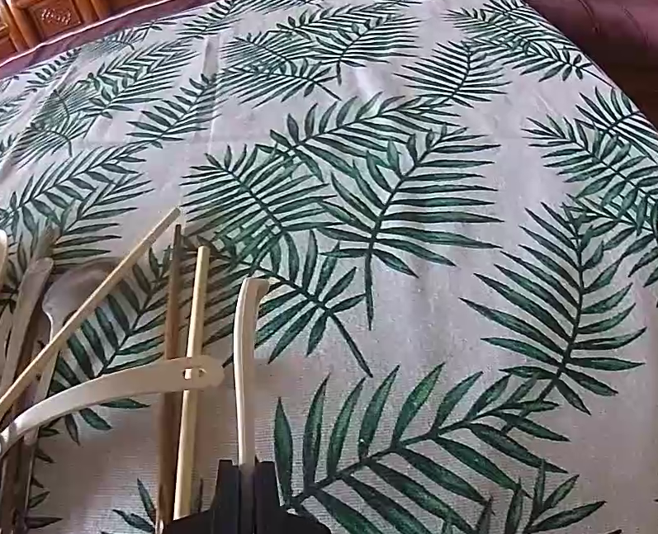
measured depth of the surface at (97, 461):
17.8 cm.
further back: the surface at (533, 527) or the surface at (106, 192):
The surface at (106, 192).
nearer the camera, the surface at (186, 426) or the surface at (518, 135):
The surface at (186, 426).
